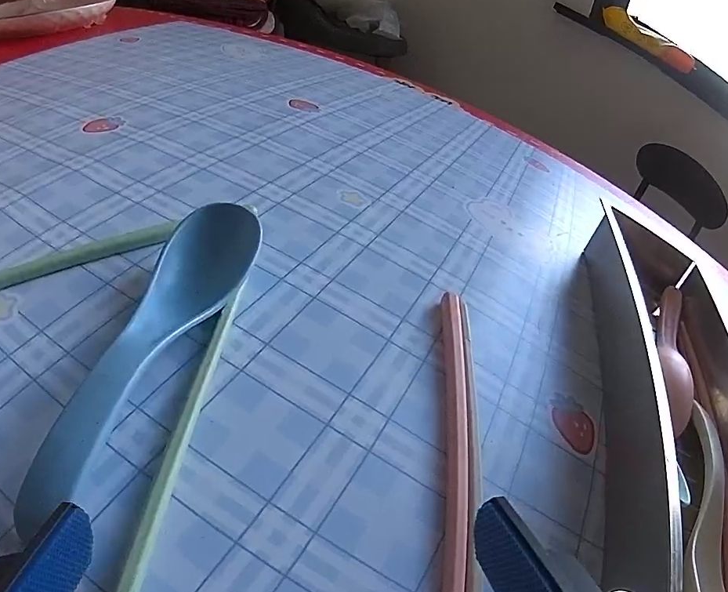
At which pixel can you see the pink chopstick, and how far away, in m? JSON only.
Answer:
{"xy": [456, 473], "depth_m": 0.148}

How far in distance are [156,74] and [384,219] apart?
0.27 m

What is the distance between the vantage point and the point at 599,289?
26.8 centimetres

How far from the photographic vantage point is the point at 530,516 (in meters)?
0.15

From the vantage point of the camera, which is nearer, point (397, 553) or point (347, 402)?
point (397, 553)

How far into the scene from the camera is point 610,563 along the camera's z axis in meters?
0.14

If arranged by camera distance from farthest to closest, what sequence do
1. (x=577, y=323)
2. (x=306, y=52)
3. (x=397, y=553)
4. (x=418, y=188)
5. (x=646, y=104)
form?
(x=646, y=104) > (x=306, y=52) > (x=418, y=188) > (x=577, y=323) > (x=397, y=553)

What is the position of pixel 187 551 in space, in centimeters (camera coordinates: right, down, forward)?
(-4.6, 6.8, 10.9)

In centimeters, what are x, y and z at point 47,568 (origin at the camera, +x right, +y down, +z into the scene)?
(-5.7, 4.9, 6.4)

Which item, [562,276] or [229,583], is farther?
[562,276]

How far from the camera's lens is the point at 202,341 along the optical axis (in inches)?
6.49

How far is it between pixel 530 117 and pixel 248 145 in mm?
1039

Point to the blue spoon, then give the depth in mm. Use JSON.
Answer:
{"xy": [166, 332], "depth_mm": 143}

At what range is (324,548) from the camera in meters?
0.12

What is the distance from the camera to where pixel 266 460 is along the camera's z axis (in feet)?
0.45

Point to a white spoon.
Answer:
(703, 520)

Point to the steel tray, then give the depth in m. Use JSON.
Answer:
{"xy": [628, 394], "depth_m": 0.183}

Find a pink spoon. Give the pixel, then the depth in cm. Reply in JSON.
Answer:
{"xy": [675, 371], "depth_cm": 21.4}

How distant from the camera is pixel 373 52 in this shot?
99.4 centimetres

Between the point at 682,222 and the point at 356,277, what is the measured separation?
1179mm

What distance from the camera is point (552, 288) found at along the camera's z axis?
269 millimetres

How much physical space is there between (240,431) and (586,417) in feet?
0.49
